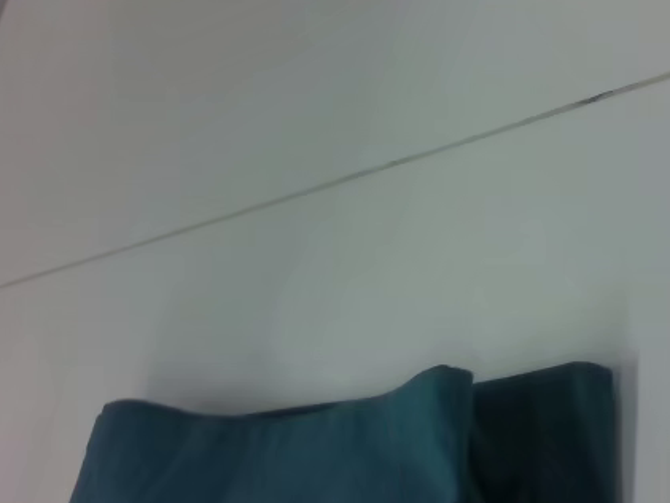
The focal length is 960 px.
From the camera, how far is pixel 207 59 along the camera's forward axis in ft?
2.21

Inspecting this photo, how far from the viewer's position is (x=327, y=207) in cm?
50.7

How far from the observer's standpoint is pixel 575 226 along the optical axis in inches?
15.13

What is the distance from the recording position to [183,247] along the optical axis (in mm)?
589

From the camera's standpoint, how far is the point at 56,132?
802mm

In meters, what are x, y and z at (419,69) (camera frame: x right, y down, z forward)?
(0.044, -0.095, 0.504)

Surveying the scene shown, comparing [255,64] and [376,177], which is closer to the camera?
[376,177]

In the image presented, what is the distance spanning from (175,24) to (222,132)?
0.15m

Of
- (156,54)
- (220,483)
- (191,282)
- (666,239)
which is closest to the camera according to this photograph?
(666,239)

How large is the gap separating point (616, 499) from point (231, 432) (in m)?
0.17

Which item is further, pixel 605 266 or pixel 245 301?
pixel 245 301

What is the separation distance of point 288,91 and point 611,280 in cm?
28.1

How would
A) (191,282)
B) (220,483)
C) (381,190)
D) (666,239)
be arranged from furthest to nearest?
(191,282) > (381,190) > (220,483) > (666,239)

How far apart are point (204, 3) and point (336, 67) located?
19.8 centimetres

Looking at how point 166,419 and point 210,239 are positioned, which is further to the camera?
point 210,239

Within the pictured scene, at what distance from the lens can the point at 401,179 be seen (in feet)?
1.56

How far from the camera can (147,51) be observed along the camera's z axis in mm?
749

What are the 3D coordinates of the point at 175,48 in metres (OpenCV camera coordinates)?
(-0.115, -0.147, 0.716)

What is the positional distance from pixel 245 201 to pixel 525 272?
219mm

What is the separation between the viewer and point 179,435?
43.6 cm

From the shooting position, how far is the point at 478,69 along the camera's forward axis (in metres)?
0.47

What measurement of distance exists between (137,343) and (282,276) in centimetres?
12.0

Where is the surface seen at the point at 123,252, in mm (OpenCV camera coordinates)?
(-137, 1, 639)
